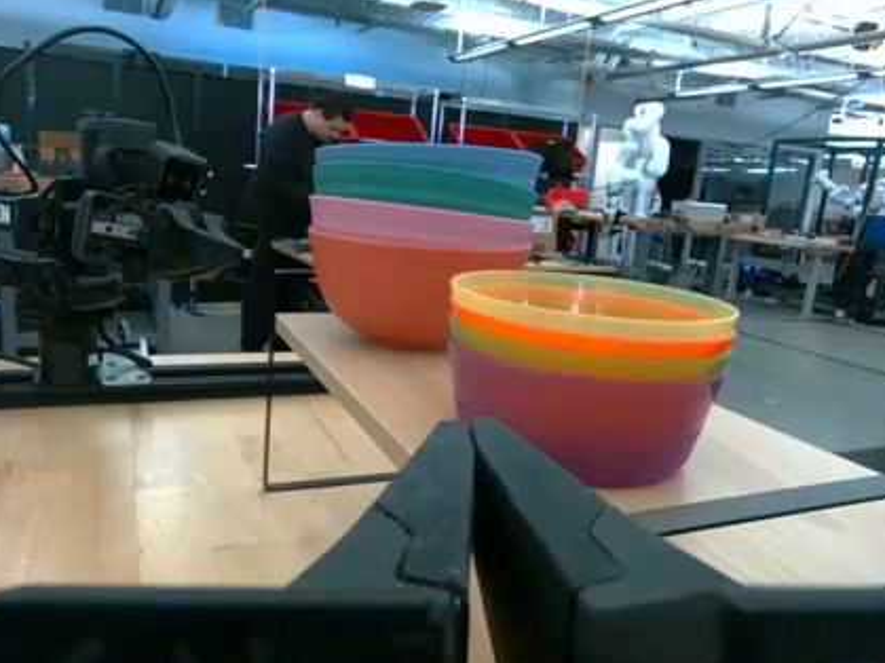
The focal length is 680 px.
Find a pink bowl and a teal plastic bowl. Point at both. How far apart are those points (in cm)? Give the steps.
Pink bowl: pixel (396, 222), depth ≈ 39.4 cm
Teal plastic bowl: pixel (377, 180), depth ≈ 39.4 cm
Offset in the image plane ≈ 2.7 cm
Depth offset = 39.4 - 39.4 = 0.0 cm
Distance = sqrt(offset in the image plane^2 + depth offset^2) = sqrt(2.7^2 + 0.0^2) = 2.7 cm
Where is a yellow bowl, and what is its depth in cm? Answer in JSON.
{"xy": [611, 296], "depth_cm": 33.0}
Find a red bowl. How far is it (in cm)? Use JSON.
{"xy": [381, 279], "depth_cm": 40.9}
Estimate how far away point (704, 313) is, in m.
0.30
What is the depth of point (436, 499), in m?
0.08
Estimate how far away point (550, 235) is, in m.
3.61
